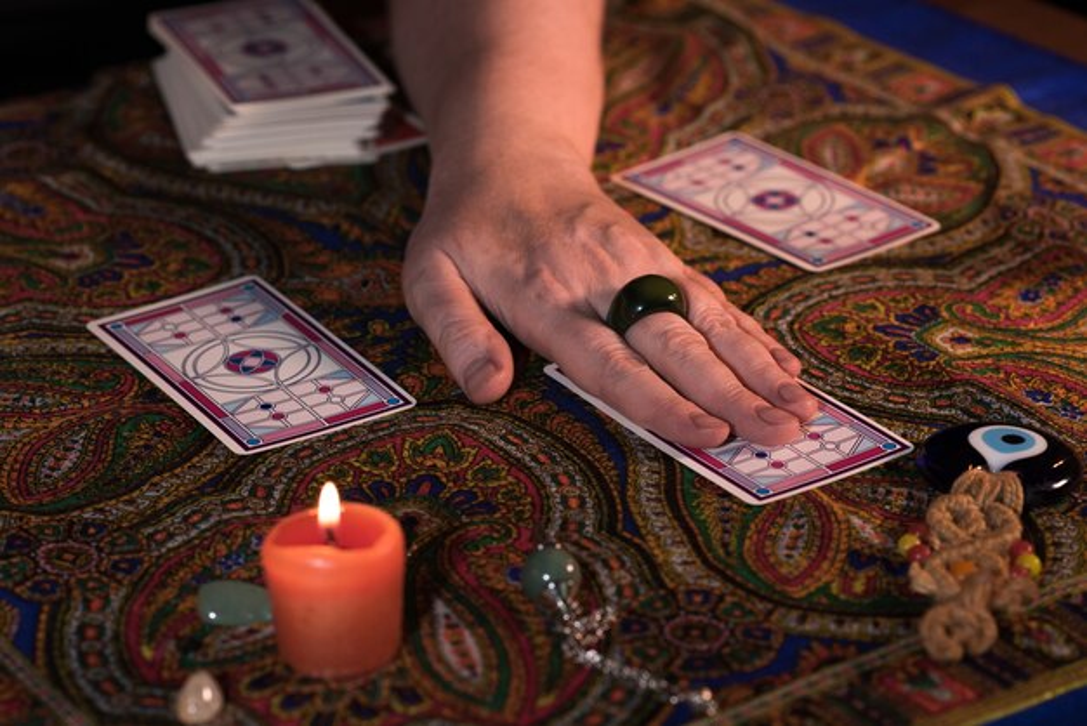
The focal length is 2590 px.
larger item between the tarot card under hand located at x=777, y=464 and the black ring: the tarot card under hand
the blue evil eye bead located at x=1002, y=454 long side: 2.2 inches
the black ring depth (from camera): 37.0 inches
the orange candle_width: 1.6 inches
